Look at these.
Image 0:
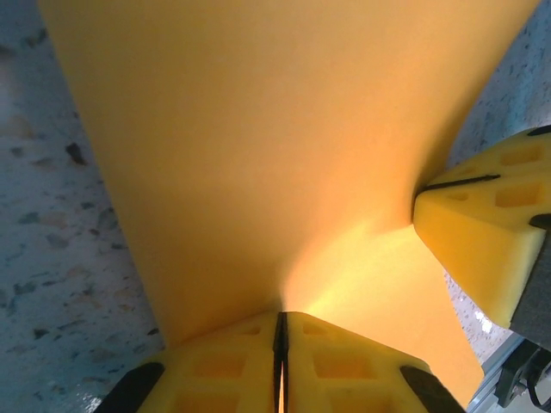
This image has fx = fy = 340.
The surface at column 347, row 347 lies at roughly 69 millimetres from the camera.
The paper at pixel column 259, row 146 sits 66 millimetres from the camera.
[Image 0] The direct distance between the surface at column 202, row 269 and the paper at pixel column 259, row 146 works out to 28 millimetres.
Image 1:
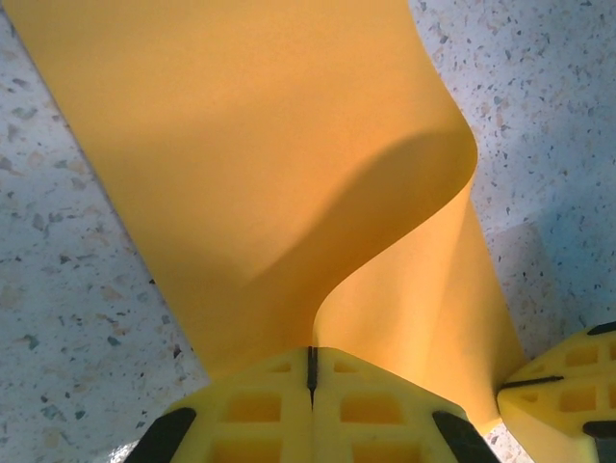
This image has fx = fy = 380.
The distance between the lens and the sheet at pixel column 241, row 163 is 99 millimetres.
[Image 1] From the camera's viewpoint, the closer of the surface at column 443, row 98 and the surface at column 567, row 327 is the surface at column 443, row 98.
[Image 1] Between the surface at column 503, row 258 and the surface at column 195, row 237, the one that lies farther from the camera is the surface at column 503, row 258.
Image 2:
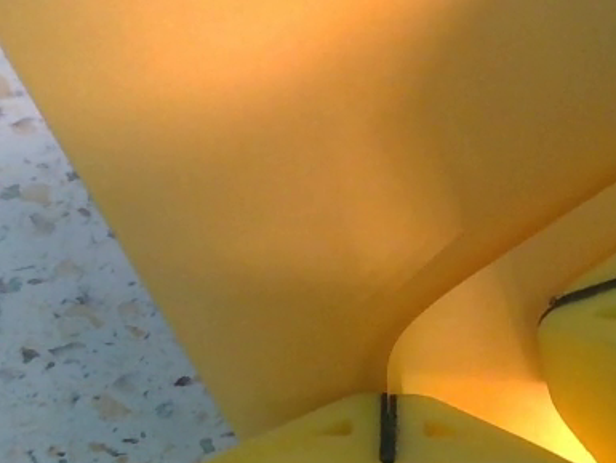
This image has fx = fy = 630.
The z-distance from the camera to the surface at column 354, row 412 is 83 millimetres.
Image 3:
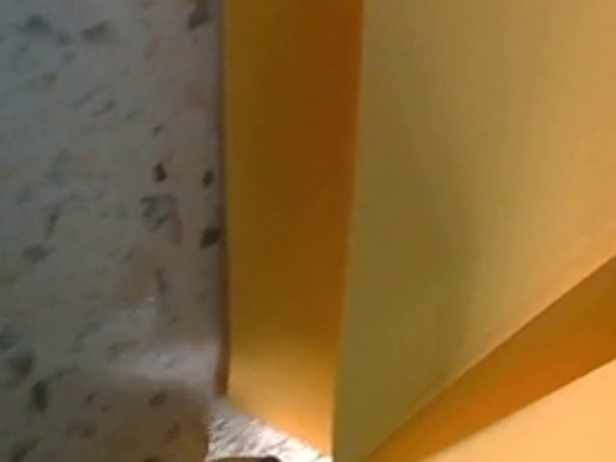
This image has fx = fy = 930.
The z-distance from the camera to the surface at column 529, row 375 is 117 millimetres.
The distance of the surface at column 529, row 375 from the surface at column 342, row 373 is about 33 millimetres.
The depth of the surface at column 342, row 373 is 96 millimetres.
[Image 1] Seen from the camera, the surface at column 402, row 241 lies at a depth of 112 millimetres.
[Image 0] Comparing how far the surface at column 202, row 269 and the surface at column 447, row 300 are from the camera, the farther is the surface at column 447, row 300.
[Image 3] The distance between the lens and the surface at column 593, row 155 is 114 millimetres.
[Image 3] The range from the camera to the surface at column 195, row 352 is 92 millimetres.
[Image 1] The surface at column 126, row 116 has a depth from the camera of 89 millimetres.
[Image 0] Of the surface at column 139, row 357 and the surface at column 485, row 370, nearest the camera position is the surface at column 139, row 357.
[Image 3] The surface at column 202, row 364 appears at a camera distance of 93 millimetres.
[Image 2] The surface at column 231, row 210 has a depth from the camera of 89 millimetres.
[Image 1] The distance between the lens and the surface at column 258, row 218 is 101 millimetres.
